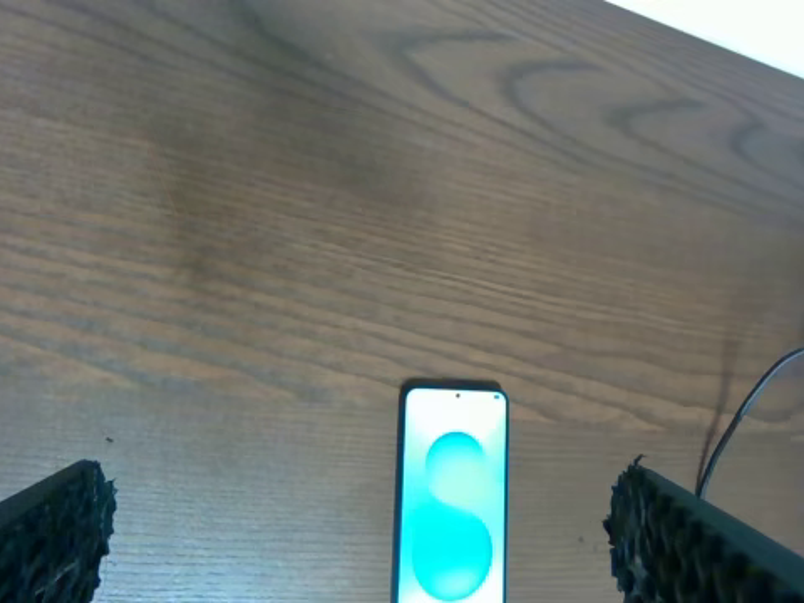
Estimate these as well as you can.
[request] gripper has to go left to reach the phone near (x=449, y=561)? (yes/no)
[reply] no
[request] image from the wrist: is it up or down to get on the phone
[reply] down
[request] How far ahead of your fingertips is the phone, counting only the way the gripper faces?
[reply] 16.0 centimetres
